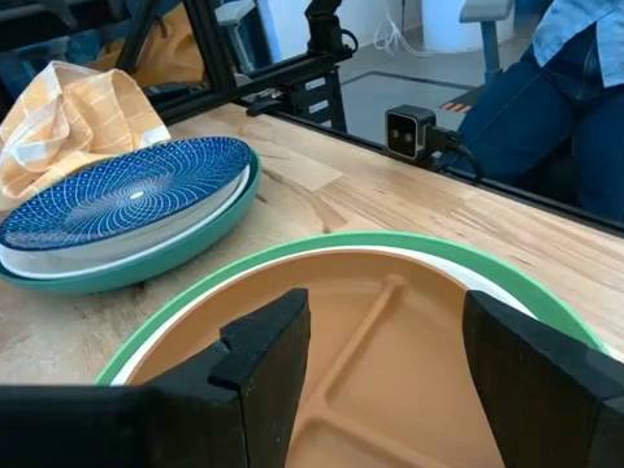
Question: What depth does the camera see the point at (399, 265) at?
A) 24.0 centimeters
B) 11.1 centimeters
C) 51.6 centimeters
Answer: A) 24.0 centimeters

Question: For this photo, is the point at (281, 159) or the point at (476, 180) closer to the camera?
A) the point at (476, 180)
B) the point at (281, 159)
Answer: A) the point at (476, 180)

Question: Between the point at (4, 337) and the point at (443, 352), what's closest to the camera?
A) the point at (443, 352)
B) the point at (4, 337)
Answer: A) the point at (443, 352)

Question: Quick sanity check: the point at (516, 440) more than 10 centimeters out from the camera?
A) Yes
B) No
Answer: B) No

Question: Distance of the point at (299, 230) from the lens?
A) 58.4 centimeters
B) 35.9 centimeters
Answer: B) 35.9 centimeters

